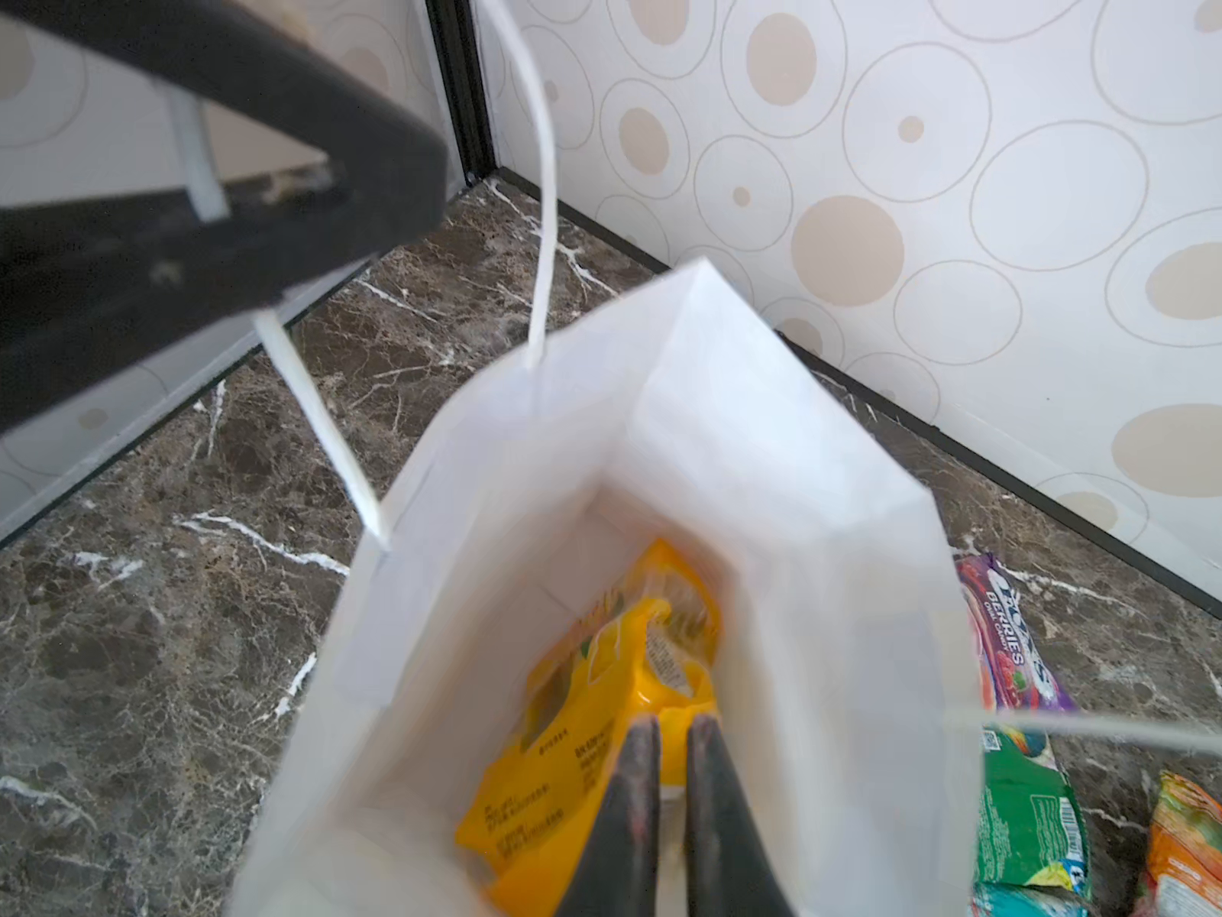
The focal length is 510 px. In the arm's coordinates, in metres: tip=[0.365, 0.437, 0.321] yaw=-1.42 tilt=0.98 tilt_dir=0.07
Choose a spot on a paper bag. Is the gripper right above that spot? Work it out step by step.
Paper bag: at (774, 445)
Going straight down, the gripper lands at: (616, 757)
Error right in the picture: about 0.051 m
Error up in the picture: about 0.102 m
Picture right, in the arm's axes = (cos(yaw), sin(yaw)) = (cos(-1.42), sin(-1.42)) = (0.150, -0.989)
Picture up, in the arm's axes = (-sin(yaw), cos(yaw)) = (0.989, 0.150)
Move = error right * picture right + error up * picture up = 0.051 * (0.150, -0.989) + 0.102 * (0.989, 0.150) = (0.109, -0.035) m
Target = tip + move = (0.365, 0.437) + (0.109, -0.035) = (0.474, 0.402) m
Distance to move = sqrt(0.109^2 + (-0.035)^2) = 0.114 m
Lined up (within 0.02 m)? 0.114 >= 0.02, so no
